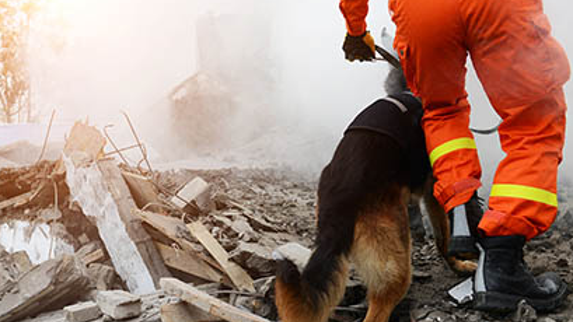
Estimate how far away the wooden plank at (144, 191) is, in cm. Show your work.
Edge pixels: (121, 171), (161, 210)
Real size ~ 39.9 cm
Size in pixels = sqrt((161 - 121)**2 + (210 - 171)**2) = 56 px
Focal length ~ 470 px
Distance = focal length * real size / size in pixels = 470 * 39.9 / 56 = 334.9 cm
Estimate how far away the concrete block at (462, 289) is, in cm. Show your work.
Edge pixels: (448, 295), (472, 282)
Real size ~ 11.5 cm
Size in pixels = sqrt((472 - 448)**2 + (295 - 282)**2) = 27 px
Distance = focal length * real size / size in pixels = 470 * 11.5 / 27 = 200.2 cm
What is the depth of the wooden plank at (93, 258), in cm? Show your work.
Edge pixels: (80, 261), (105, 253)
Real size ~ 18.9 cm
Size in pixels = sqrt((105 - 80)**2 + (261 - 253)**2) = 26 px
Distance = focal length * real size / size in pixels = 470 * 18.9 / 26 = 341.7 cm
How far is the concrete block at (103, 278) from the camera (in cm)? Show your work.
Edge pixels: (87, 275), (116, 275)
Real size ~ 19.4 cm
Size in pixels = 116 - 87 = 29 px
Distance = focal length * real size / size in pixels = 470 * 19.4 / 29 = 314.4 cm
